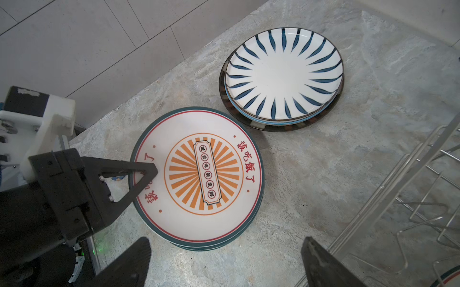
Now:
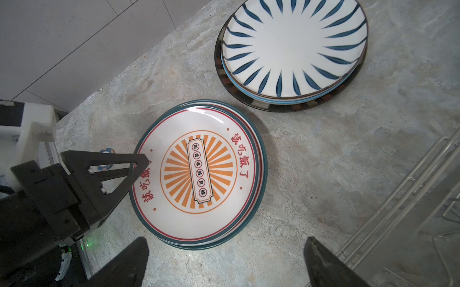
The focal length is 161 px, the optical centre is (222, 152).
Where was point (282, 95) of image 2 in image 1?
[276, 117]
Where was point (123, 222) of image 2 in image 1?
[133, 228]
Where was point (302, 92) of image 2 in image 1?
[292, 116]
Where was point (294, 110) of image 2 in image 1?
[287, 130]
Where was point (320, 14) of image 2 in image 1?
[305, 53]
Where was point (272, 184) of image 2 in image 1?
[269, 194]
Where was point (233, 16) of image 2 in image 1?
[234, 53]
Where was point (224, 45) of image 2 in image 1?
[227, 75]
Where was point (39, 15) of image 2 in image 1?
[74, 49]
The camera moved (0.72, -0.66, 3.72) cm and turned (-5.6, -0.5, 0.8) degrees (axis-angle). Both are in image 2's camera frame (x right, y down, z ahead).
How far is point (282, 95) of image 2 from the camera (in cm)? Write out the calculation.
Same point in image 1: (276, 117)
Lens distortion: small
Without the rotation = (276, 117) rotated by (5.6, 0.5, -0.8) degrees = (278, 99)
Parallax in x = 278 − 282 = -4 px, too small to triangulate
Depth by eye ≈ 22.9 cm
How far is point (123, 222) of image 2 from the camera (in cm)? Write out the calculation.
Same point in image 1: (133, 228)
Lens distortion: small, but non-square pixels can throw off triangulation
Depth by eye ≈ 26.0 cm
